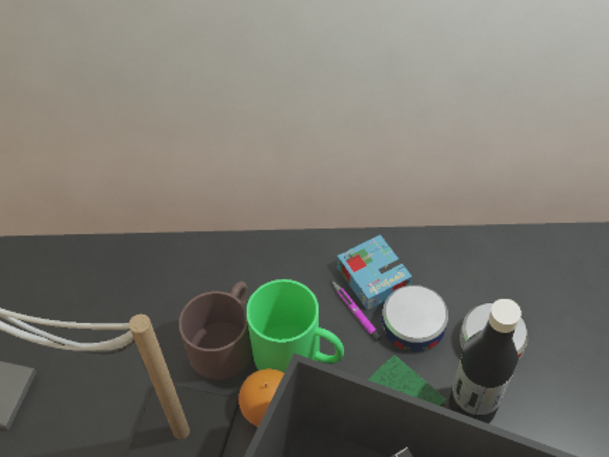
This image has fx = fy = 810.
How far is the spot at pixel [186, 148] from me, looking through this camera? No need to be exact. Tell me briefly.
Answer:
From the lens, the spot at pixel [186, 148] is about 125 centimeters away.
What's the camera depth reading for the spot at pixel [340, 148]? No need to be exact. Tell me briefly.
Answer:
The range from the camera to the spot at pixel [340, 148] is 126 centimeters.
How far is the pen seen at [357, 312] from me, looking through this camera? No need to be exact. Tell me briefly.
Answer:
From the lens, the pen seen at [357, 312] is about 107 centimeters away.
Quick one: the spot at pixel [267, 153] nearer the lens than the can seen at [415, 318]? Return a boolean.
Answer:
False
